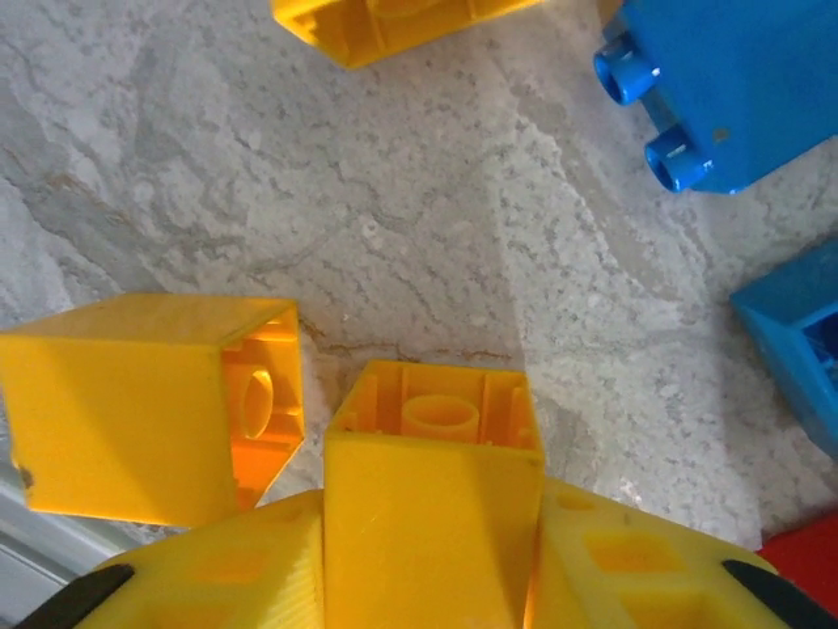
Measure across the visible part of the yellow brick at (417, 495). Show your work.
Real size ≈ 3.0 cm
Edge pixels: (325, 495), (540, 495)
Size in the image = 540 − 325 = 215 px
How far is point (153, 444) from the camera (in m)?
0.081
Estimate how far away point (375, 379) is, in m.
0.095
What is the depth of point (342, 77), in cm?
9.1
